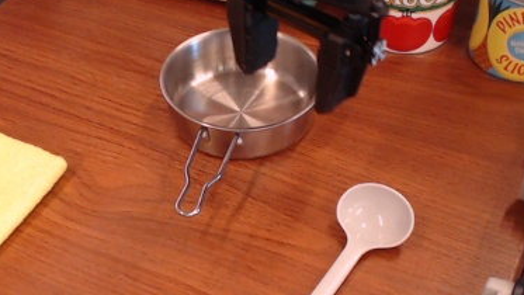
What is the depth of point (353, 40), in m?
0.410
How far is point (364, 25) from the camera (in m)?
0.412
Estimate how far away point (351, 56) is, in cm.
41.7
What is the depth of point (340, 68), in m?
0.417
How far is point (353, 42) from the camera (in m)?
0.412
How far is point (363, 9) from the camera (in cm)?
39.9
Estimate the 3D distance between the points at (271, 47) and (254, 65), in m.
0.015
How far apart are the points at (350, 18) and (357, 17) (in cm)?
0.4
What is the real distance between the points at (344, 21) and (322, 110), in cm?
5.2
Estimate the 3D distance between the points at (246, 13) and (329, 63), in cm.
5.9
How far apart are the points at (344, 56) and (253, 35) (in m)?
0.069
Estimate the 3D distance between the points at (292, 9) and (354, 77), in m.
0.049
